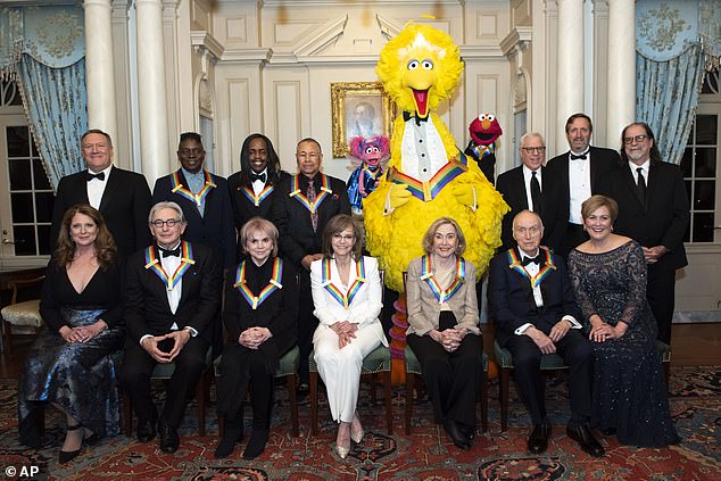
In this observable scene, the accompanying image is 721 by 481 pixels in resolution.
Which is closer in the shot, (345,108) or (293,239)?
(293,239)

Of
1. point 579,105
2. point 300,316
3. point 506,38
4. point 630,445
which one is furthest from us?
point 506,38

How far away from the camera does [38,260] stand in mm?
6227

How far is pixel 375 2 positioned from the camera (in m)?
6.13

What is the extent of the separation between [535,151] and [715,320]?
3241 mm

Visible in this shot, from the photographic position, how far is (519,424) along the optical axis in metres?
3.48

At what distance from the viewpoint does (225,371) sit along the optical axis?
10.7ft

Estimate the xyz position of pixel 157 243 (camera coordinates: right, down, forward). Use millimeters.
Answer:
(-1092, 18, 3516)

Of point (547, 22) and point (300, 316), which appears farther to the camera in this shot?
point (547, 22)

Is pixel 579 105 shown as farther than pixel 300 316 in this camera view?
Yes

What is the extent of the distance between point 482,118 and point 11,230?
4.63 m

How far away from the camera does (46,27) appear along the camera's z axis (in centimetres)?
529

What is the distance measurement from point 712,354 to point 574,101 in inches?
84.1

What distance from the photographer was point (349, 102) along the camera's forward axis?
20.3 ft

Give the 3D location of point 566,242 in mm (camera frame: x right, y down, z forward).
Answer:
(1306, 14, 4137)

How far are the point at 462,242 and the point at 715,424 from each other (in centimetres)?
163

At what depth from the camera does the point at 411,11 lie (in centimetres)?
621

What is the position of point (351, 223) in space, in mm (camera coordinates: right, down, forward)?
(-46, -91, 3502)

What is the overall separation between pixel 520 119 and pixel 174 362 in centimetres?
390

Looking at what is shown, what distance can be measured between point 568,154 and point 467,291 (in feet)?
4.28

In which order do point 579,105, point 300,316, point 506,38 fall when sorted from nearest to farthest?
point 300,316, point 579,105, point 506,38

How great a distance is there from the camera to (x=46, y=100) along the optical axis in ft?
17.8

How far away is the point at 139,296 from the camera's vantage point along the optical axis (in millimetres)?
3455
